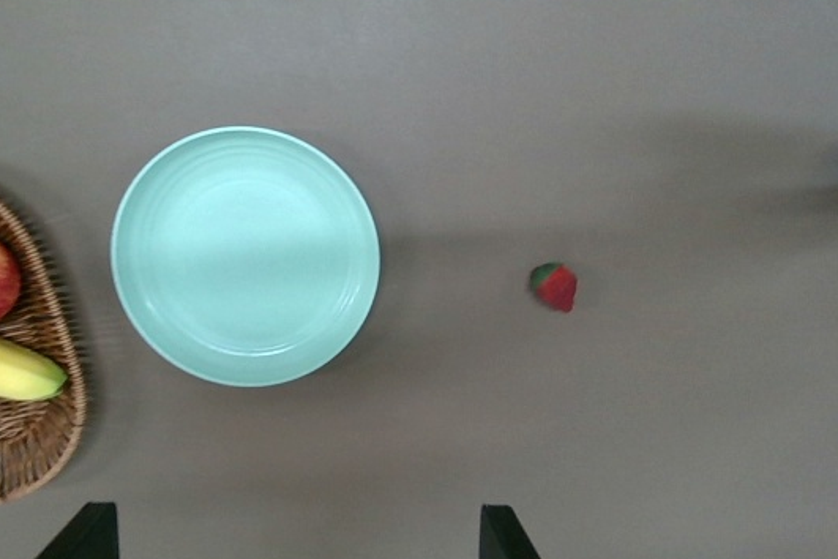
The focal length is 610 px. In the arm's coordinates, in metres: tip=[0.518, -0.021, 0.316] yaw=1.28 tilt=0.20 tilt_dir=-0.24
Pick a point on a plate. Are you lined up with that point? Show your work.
Plate: pixel (243, 255)
Where the gripper would land: (321, 248)
Gap right in the picture ≈ -0.060 m
Gap up in the picture ≈ -0.004 m
Picture right, in the arm's axes = (cos(yaw), sin(yaw)) = (cos(1.28), sin(1.28)) = (0.287, 0.958)
Picture up, in the arm's axes = (-sin(yaw), cos(yaw)) = (-0.958, 0.287)
Move = gap right × picture right + gap up × picture up = -0.060 × (0.287, 0.958) + (-0.004) × (-0.958, 0.287) = (-0.013, -0.059) m
New position = tip + move = (0.518, -0.021) + (-0.013, -0.059) = (0.505, -0.080) m
Length of the move = √((-0.013)² + (-0.059)²) = 0.060 m
Lined up (within 0.02 m)? 0.060 ≥ 0.02, so no
